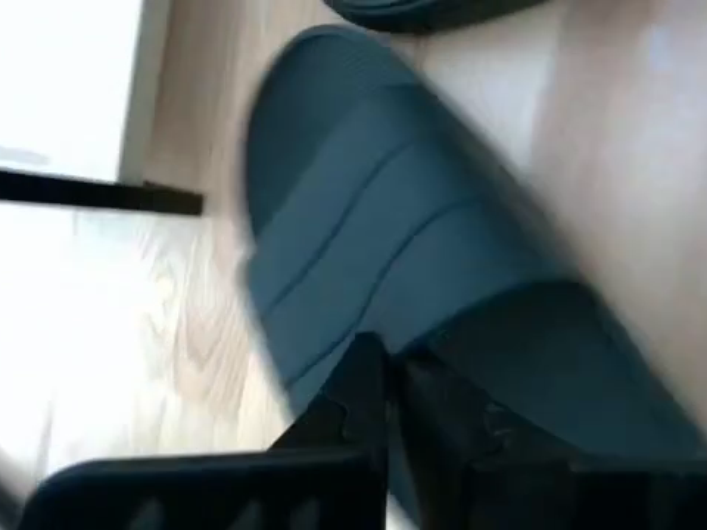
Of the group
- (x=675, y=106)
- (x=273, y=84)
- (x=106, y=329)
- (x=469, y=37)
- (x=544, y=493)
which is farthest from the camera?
(x=106, y=329)

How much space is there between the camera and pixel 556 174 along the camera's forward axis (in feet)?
0.473

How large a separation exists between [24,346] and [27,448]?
0.065 meters

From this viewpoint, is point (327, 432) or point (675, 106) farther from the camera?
point (675, 106)

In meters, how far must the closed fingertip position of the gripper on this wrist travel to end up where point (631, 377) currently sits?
0.070

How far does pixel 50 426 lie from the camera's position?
0.285 m

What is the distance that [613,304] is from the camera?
0.138 m

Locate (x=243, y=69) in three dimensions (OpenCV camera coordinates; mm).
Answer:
(-46, -83, 201)

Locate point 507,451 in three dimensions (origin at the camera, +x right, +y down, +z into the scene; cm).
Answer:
(1.9, 2.3, 5.8)

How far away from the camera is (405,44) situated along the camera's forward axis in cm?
16.5

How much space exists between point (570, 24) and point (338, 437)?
13.9 centimetres

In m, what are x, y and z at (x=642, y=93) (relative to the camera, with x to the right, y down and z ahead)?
(0.080, -0.048, 0.133)

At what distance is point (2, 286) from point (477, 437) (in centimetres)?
35.1

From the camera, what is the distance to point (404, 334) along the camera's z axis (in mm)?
105

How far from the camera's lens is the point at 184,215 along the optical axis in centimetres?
22.2

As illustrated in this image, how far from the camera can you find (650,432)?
12.7 cm

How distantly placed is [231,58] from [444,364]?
6.78 inches

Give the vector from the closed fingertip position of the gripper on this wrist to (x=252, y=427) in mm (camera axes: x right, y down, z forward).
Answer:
(-53, 51, 97)

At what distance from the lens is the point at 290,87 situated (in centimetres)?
17.7

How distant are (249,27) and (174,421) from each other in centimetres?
18.5

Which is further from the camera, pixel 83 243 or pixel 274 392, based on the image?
pixel 83 243

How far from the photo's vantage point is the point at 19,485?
30.4 centimetres

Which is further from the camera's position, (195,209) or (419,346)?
(195,209)

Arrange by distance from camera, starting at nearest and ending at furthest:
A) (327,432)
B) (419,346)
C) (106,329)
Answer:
1. (327,432)
2. (419,346)
3. (106,329)

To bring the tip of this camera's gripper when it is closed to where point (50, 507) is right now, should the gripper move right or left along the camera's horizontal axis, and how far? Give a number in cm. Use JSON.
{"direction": "left", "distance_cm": 3.2}

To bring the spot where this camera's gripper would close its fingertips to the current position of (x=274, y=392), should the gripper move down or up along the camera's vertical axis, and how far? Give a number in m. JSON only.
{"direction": "down", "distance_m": 0.033}

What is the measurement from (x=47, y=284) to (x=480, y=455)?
0.300 m
